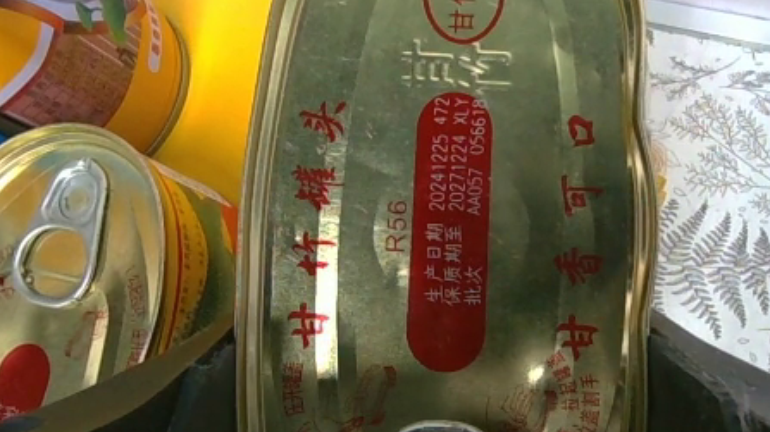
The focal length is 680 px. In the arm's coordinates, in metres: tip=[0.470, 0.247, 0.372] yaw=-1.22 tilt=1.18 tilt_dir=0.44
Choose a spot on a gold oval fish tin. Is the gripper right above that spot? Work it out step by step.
Gold oval fish tin: pixel (450, 205)
Spot straight below the gripper: (444, 298)
Error right in the picture ~ 0.012 m
Error up in the picture ~ 0.006 m
Picture right, in the arm's axes = (cos(yaw), sin(yaw)) = (cos(-1.22), sin(-1.22)) = (0.344, -0.939)
Picture up, in the arm's axes = (-sin(yaw), cos(yaw)) = (0.939, 0.344)
Move = error right * picture right + error up * picture up = 0.012 * (0.344, -0.939) + 0.006 * (0.939, 0.344) = (0.010, -0.009) m
Target = tip + move = (0.470, 0.247) + (0.010, -0.009) = (0.480, 0.238) m
Length of the move = sqrt(0.010**2 + (-0.009)**2) = 0.013 m
Lined up (within 0.02 m)? 0.013 < 0.02, so yes
